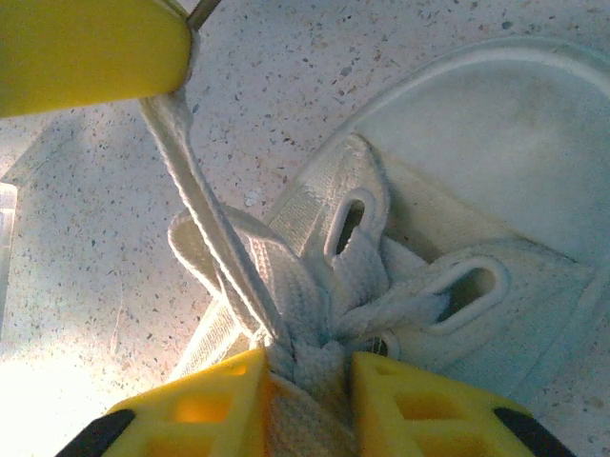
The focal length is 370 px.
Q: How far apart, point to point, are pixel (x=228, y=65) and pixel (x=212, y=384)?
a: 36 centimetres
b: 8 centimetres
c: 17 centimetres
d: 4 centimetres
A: c: 17 centimetres
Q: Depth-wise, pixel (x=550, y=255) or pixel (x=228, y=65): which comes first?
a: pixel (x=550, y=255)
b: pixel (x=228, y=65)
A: a: pixel (x=550, y=255)
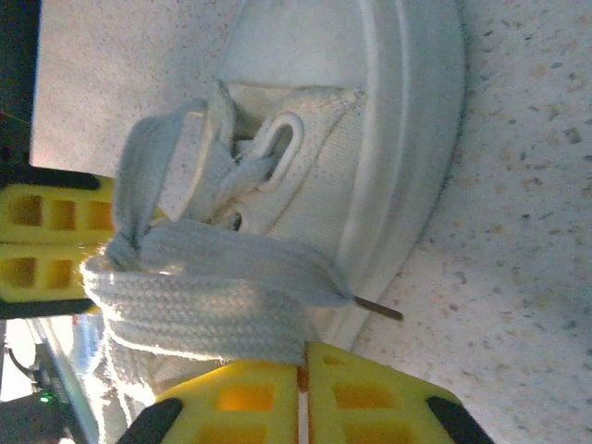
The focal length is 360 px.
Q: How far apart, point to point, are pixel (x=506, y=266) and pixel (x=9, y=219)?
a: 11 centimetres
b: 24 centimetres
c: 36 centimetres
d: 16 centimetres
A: d: 16 centimetres
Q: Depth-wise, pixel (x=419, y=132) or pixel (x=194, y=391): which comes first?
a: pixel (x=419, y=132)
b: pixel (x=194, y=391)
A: b: pixel (x=194, y=391)
